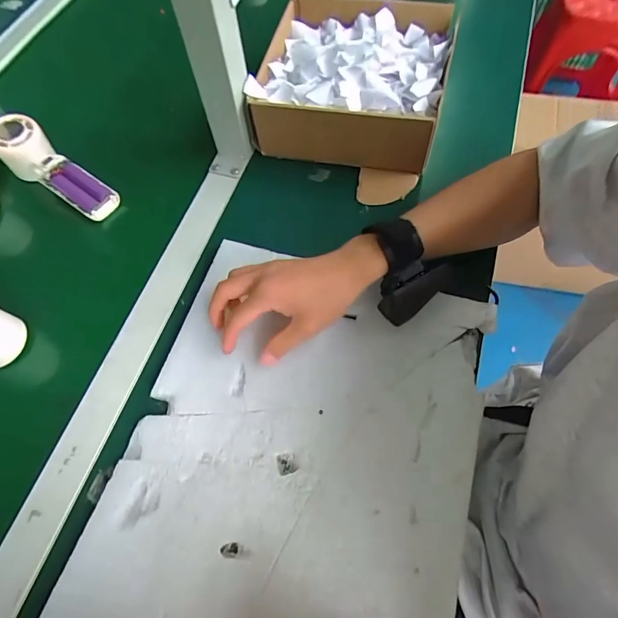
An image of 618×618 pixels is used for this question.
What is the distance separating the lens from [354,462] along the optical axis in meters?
0.331

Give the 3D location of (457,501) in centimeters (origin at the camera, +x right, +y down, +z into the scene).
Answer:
(11.5, 14.9, 31.0)

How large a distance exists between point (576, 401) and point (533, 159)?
220 millimetres

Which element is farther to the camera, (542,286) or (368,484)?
(542,286)

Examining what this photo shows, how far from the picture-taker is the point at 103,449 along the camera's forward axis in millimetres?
347

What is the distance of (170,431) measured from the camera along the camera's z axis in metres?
0.341

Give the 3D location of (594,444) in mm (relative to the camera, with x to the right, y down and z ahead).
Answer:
(195, 92, 277)

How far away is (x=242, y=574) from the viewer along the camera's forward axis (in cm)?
29.7

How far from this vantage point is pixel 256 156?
492 mm

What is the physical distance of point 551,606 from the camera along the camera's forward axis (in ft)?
0.979

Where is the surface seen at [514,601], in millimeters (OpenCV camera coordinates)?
(186, 266, 363)

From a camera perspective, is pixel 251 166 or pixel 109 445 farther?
pixel 251 166

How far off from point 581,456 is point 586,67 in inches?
71.66

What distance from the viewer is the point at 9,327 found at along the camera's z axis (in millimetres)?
383

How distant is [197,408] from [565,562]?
0.298 m

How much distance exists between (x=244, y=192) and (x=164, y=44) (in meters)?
0.154

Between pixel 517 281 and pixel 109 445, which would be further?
pixel 517 281

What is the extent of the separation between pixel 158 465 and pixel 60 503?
8.9 centimetres

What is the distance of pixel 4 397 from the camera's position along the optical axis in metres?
0.415

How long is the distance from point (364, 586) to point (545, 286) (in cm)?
117.0

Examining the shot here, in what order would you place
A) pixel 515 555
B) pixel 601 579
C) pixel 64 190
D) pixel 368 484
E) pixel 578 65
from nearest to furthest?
pixel 601 579 < pixel 368 484 < pixel 515 555 < pixel 64 190 < pixel 578 65

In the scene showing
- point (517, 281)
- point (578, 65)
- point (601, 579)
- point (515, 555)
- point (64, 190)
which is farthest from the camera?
point (578, 65)

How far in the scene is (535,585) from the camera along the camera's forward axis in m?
0.321
